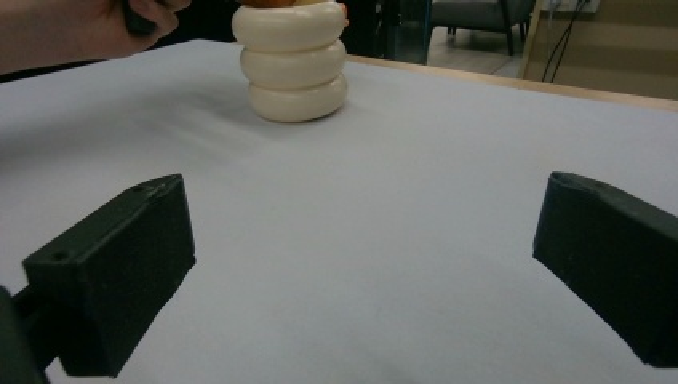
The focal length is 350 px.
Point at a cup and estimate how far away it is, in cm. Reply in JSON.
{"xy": [295, 72], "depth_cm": 30.7}
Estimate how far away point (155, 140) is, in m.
0.323
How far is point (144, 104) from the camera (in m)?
0.400
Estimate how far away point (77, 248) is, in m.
0.057
